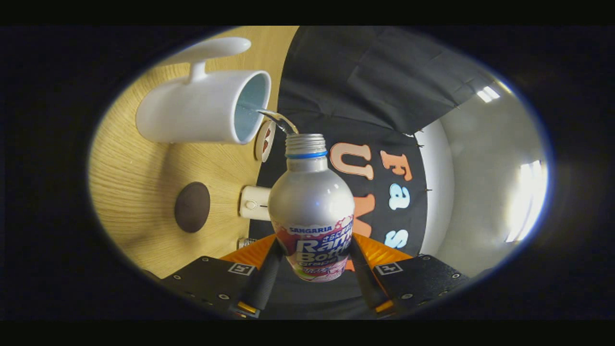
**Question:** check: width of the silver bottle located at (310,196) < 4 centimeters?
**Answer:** no

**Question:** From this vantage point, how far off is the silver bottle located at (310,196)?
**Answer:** 9 centimeters

